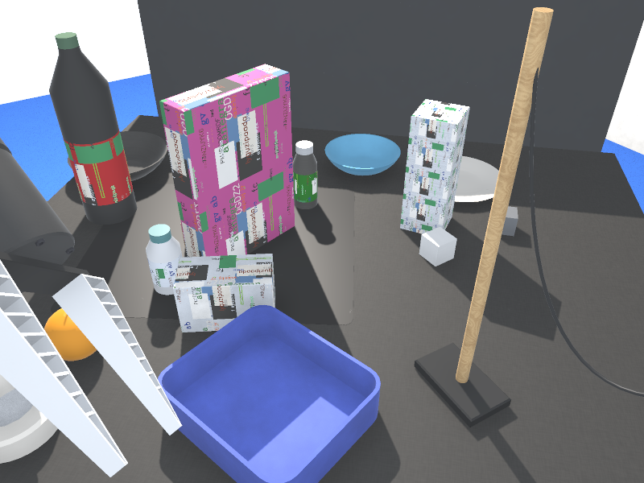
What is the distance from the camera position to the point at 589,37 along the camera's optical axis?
3.899 ft

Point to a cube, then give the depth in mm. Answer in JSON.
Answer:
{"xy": [437, 246], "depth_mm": 877}

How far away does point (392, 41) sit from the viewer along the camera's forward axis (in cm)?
126.7

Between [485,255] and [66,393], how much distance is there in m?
0.439

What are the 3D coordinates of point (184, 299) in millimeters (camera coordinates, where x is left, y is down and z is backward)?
(180, 76, -746)

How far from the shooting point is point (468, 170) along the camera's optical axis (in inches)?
44.67

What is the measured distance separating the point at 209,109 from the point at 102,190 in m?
0.316

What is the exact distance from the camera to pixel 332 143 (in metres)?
1.167

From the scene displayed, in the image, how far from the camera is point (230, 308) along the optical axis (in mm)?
762

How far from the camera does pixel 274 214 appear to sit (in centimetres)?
93.2

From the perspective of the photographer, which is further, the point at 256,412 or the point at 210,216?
the point at 210,216

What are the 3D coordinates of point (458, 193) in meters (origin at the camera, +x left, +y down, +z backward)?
(-0.256, -0.090, -1.067)

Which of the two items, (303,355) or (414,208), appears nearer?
(303,355)

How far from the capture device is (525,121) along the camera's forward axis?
490 millimetres

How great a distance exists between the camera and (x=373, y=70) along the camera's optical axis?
1313 mm

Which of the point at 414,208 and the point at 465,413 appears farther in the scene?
the point at 414,208

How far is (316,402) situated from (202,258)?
0.829 feet

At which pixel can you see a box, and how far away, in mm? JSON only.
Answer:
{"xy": [232, 161], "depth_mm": 811}

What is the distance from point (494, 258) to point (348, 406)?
25.3cm

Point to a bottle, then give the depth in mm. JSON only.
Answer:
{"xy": [305, 176], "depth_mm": 989}
